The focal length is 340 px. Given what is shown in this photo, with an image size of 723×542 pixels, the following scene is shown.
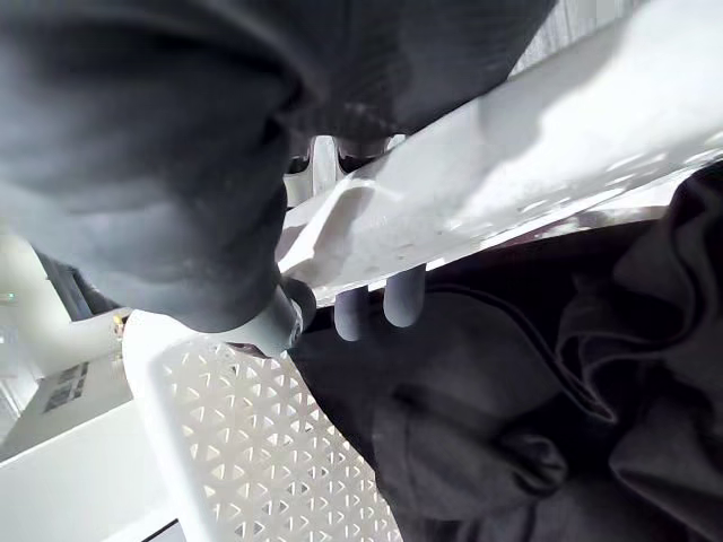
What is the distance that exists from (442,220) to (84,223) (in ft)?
0.24

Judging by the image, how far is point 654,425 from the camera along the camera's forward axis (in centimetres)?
14.0

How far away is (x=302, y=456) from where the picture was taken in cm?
20.6

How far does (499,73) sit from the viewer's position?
67 mm

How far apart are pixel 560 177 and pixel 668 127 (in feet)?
0.06

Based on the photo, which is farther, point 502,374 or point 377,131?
point 502,374

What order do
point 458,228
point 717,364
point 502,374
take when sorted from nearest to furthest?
point 458,228, point 717,364, point 502,374

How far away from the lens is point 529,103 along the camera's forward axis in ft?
0.22

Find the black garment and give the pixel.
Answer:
(531, 429)

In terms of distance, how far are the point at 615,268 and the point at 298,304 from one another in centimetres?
15.7

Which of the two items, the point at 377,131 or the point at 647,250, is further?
the point at 647,250

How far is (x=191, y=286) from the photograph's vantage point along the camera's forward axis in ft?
0.20

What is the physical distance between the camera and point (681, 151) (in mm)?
66

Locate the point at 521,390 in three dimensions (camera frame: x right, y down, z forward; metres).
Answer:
(0.087, 0.054, 0.174)

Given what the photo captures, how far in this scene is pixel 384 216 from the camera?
9.1 cm

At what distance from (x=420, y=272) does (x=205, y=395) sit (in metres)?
0.12

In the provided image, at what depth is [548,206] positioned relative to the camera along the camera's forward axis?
81 mm

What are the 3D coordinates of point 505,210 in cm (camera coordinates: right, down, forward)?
(3.7, -1.7, 8.1)
